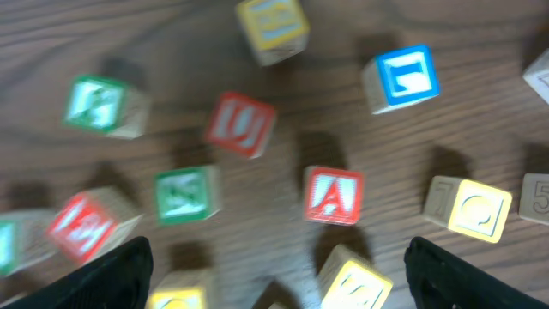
<question>Which vertical adjustment, up or down in the camera picture, aims the jaws straight at the pineapple-picture block at pixel (107,106)? Use a full sentence.</question>
<answer>To be aimed dead at the pineapple-picture block at pixel (107,106), I should move in my camera view up.</answer>
<question>What distance lies between the green-framed cube at pixel (187,185) and the tips of the gripper (centimetres)? Round it. Use a full sentence.</question>
<answer>Measured at the fingertips, my distance to the green-framed cube at pixel (187,185) is 8 cm.</answer>
<question>How far forward is the pineapple-picture block at pixel (107,106), measured from the fingertips along where the gripper points (centimetres)? Round it. Use a full sentence.</question>
<answer>The gripper's remaining advance to be level with the pineapple-picture block at pixel (107,106) is 8 cm.</answer>
<question>What is the current distance between the fingertips and the tan cube at pixel (534,197) (centimetres)? Round it. Use a full sentence.</question>
<answer>The gap from the gripper tips to the tan cube at pixel (534,197) is around 18 cm.</answer>
<question>In image terms, is the pineapple-picture block at pixel (107,106) left of the end effector? True or false?</question>
<answer>True.</answer>
